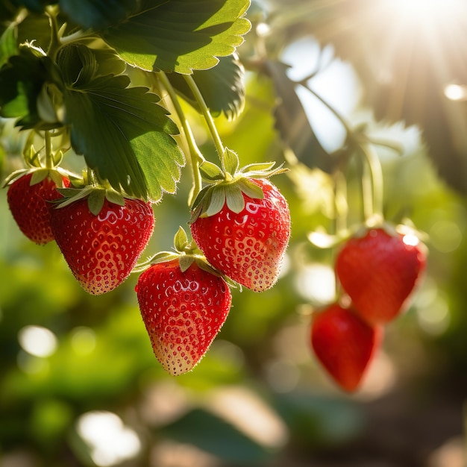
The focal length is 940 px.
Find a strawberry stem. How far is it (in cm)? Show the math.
Pixel: (370, 159)
Edge pixels: (309, 77), (382, 218)
Apparent size = √((382 − 309)² + (218 − 77)²) = 159 px
True size ≈ 7.2 cm
Distance from the camera = focal length × true size ÷ apparent size = 940 × 7.2 ÷ 159 = 42.6 cm
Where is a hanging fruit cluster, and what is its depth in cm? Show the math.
Pixel: (367, 283)
Edge pixels: (342, 388), (371, 146)
Apparent size = √((371 − 342)² + (388 − 146)²) = 244 px
True size ≈ 11.2 cm
Distance from the camera = focal length × true size ÷ apparent size = 940 × 11.2 ÷ 244 = 43.1 cm
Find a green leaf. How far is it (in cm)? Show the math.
Pixel: (120, 130)
Edge pixels: (62, 54), (169, 192)
Apparent size = √((169 − 62)² + (192 − 54)²) = 175 px
True size ≈ 5.5 cm
Distance from the camera = focal length × true size ÷ apparent size = 940 × 5.5 ÷ 175 = 29.5 cm
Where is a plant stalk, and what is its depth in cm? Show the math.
Pixel: (189, 136)
Edge pixels: (163, 72), (201, 189)
Apparent size = √((201 − 163)² + (189 − 72)²) = 123 px
True size ≈ 4.1 cm
Distance from the camera = focal length × true size ÷ apparent size = 940 × 4.1 ÷ 123 = 31.3 cm
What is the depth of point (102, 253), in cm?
32.6
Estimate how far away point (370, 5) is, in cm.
47.6
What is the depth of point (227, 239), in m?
0.320
